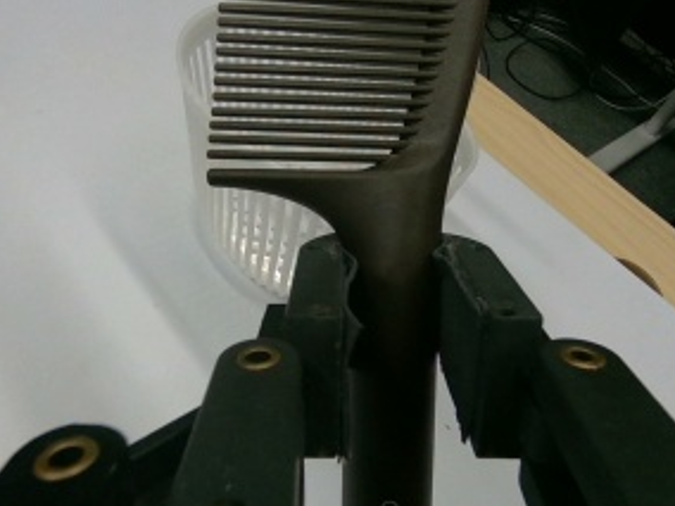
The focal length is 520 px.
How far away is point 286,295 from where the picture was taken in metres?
0.256

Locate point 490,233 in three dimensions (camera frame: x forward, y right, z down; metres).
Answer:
(0.311, 0.093, -0.012)

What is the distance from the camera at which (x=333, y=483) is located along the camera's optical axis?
0.218 meters

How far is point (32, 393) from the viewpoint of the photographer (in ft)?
0.718

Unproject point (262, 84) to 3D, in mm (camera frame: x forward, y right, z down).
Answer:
(96, -14, -31)

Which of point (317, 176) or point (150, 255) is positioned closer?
point (317, 176)

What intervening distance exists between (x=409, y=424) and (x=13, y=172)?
273 mm

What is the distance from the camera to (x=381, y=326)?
96 mm

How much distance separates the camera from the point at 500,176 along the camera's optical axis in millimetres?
342

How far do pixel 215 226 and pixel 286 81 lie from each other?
17.2 centimetres

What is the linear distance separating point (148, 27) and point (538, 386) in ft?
1.267

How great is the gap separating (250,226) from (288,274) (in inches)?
1.09

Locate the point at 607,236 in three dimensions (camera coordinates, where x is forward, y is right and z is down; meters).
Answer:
(0.360, 0.191, -0.012)

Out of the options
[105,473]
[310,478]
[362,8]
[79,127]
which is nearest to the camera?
[105,473]

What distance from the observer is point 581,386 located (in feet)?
0.208

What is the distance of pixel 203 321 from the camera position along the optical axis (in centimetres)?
25.0

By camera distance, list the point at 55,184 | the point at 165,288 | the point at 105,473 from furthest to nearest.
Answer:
the point at 55,184 → the point at 165,288 → the point at 105,473

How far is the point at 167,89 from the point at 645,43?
1854mm

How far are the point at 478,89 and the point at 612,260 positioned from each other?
189 mm

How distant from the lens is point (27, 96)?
0.313m

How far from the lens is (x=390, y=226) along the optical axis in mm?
95

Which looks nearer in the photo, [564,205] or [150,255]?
[150,255]

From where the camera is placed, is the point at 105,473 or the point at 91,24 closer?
the point at 105,473
